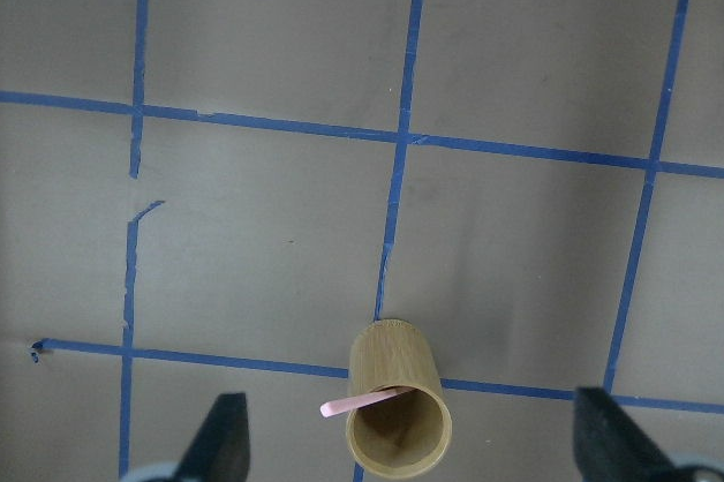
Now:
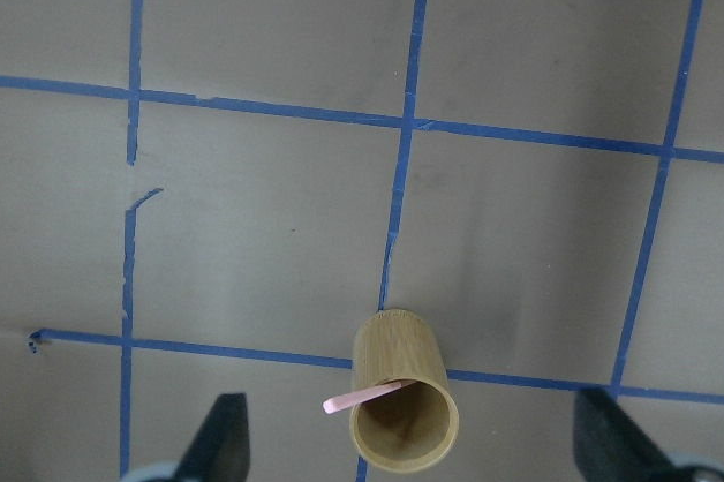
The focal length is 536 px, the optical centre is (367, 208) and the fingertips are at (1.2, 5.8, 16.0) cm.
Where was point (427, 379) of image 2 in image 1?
[421, 387]
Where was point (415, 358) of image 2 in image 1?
[410, 366]
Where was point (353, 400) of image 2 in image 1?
[349, 405]
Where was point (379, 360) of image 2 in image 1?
[375, 368]
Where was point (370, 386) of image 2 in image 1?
[366, 393]
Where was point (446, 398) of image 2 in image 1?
[440, 405]
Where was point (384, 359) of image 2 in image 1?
[379, 367]
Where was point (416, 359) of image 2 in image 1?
[411, 367]
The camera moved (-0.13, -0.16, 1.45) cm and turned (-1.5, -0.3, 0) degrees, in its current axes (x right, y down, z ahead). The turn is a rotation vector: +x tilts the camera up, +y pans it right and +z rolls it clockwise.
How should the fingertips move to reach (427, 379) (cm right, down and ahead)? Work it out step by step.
In image 1: (421, 387)
Lens distortion: small
With the camera's turn undone = (421, 387) rotated by (1.5, 0.3, 0) degrees = (423, 372)
Shift in y = 372 - 379 = -7 px, too small to triangulate
Estimated depth ~ 39.2 cm
Right of the camera = (x - centre x) * depth / focal length = (427 - 367) * 39.2 / 536 = 4.4 cm
Down from the camera = (y - centre y) * depth / focal length = (379 - 208) * 39.2 / 536 = 12.5 cm
From the fingertips = (right, down, depth) - fingertips = (4.4, 12.5, 39.2) - (1.2, 5.8, 16.0) = (3.2, 6.7, 23.2) cm
Would the fingertips close on that exact spot? no
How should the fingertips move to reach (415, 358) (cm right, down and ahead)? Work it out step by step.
In image 1: (410, 366)
Lens distortion: small
With the camera's turn undone = (410, 366) rotated by (1.5, 0.3, 0) degrees = (413, 351)
Shift in y = 351 - 358 = -7 px, too small to triangulate
Estimated depth ~ 41.7 cm
Right of the camera = (x - centre x) * depth / focal length = (415 - 367) * 41.7 / 536 = 3.7 cm
Down from the camera = (y - centre y) * depth / focal length = (358 - 208) * 41.7 / 536 = 11.7 cm
From the fingertips = (right, down, depth) - fingertips = (3.7, 11.7, 41.7) - (1.2, 5.8, 16.0) = (2.5, 5.9, 25.7) cm
Would the fingertips close on that exact spot? no
